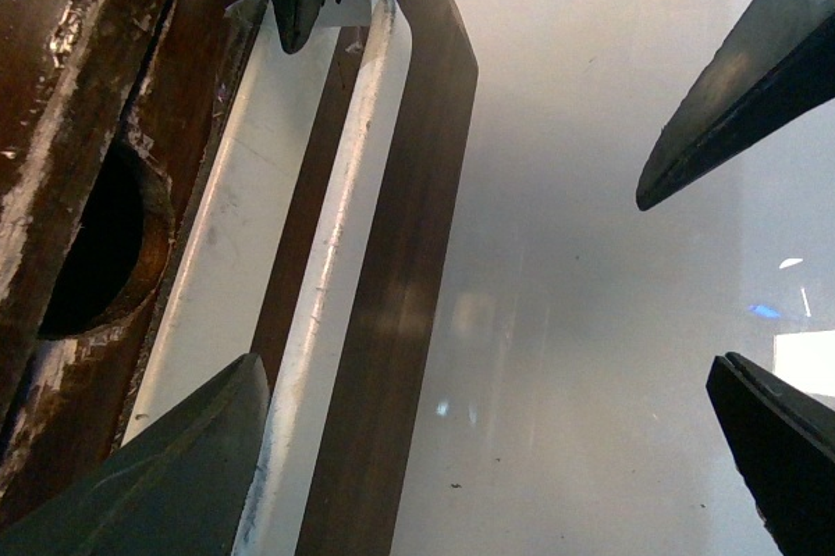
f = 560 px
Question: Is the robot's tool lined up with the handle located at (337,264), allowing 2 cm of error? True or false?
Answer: false

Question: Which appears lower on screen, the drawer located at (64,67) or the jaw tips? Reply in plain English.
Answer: In the camera image, the jaw tips appear lower than the drawer located at (64,67).

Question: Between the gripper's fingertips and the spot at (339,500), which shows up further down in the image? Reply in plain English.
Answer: In the image, the spot at (339,500) appears further down.

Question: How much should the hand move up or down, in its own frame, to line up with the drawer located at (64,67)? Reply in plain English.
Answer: The up/down move of the end effector in its own frame that lines it up with the drawer located at (64,67) is 4.7 cm up.

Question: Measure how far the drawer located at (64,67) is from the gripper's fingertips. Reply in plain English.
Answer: Straight-line range from the fingertips to the drawer located at (64,67): 9.2 cm.

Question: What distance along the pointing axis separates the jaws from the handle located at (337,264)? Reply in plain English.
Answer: Projected onto the approach axis, the distance from the fingertips to the handle located at (337,264) comes to 2.3 cm.

